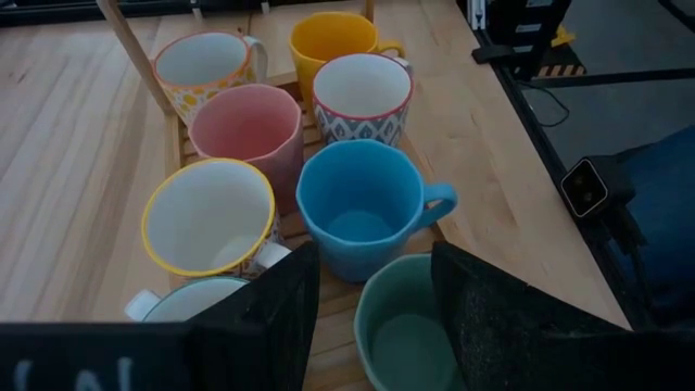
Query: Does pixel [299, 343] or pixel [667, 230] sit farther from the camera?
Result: pixel [667, 230]
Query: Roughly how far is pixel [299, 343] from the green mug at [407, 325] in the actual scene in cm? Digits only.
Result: 21.9
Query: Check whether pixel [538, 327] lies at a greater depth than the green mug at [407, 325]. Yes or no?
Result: No.
